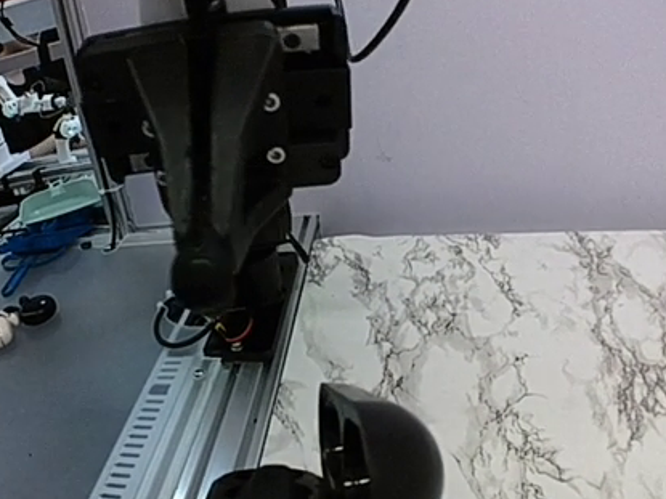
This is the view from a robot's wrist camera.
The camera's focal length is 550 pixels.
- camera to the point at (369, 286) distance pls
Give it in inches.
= 24.1
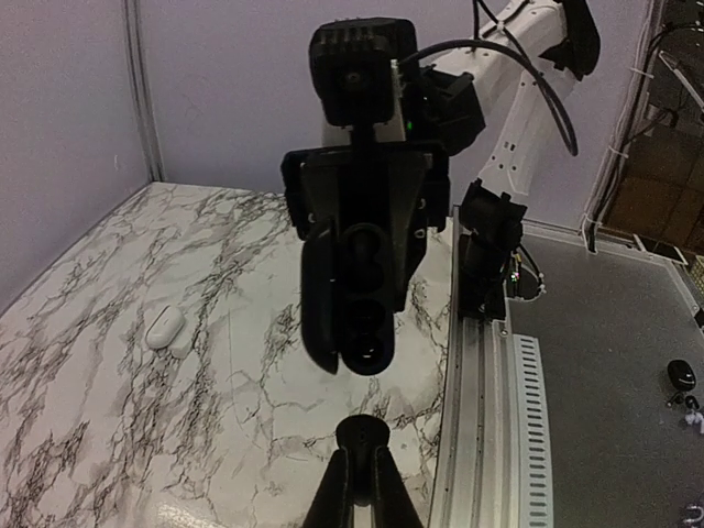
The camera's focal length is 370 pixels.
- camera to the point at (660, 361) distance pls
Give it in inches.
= 16.8
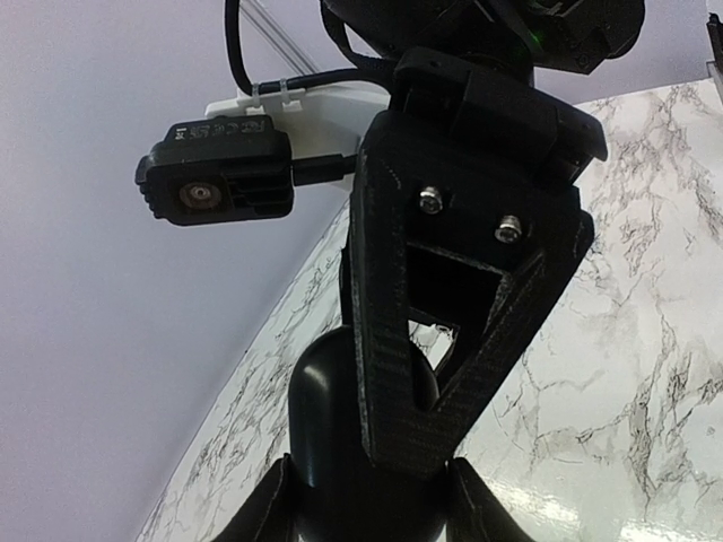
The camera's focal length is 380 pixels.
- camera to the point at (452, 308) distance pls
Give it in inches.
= 4.4
